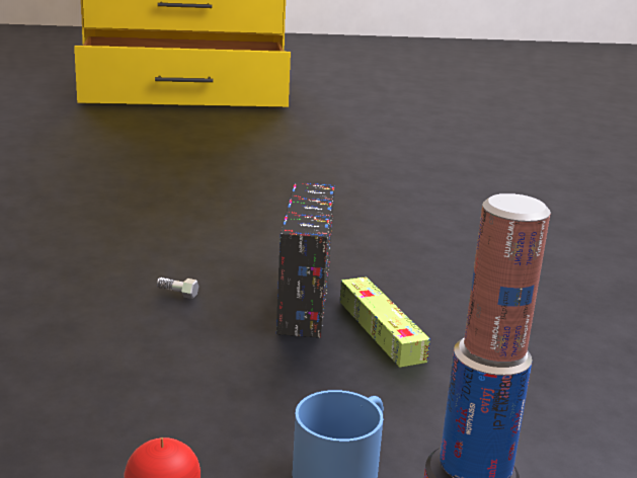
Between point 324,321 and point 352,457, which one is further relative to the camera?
point 324,321

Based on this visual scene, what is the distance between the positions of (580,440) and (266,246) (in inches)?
25.75

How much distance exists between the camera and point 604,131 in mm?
2319

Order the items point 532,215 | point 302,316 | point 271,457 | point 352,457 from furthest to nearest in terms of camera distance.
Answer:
point 302,316 > point 271,457 > point 352,457 > point 532,215

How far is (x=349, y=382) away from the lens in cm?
110.5

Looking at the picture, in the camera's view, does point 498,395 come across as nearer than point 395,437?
Yes

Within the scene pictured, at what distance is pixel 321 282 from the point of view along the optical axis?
1.172 meters

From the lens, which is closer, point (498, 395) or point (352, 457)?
point (498, 395)

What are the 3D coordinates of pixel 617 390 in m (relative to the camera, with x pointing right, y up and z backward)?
(0.385, -0.195, -1.121)

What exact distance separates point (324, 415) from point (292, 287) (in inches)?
10.41

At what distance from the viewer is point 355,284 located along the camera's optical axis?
1.286 meters

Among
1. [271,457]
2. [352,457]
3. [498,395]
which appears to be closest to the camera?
[498,395]

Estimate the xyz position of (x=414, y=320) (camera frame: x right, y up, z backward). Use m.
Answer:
(0.140, -0.119, -1.268)

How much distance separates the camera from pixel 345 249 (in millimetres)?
1494

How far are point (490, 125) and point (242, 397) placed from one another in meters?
1.456

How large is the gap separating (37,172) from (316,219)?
31.99 inches

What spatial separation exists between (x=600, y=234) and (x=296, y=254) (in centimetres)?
72.5

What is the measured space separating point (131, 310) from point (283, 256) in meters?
0.252

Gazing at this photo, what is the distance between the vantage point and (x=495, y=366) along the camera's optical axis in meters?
0.717

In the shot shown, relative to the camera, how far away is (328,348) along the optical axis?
3.870 feet

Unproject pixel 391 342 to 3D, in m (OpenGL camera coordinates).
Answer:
(0.097, -0.138, -1.159)

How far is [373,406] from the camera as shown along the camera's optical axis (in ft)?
3.030

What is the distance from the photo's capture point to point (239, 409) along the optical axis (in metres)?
1.036
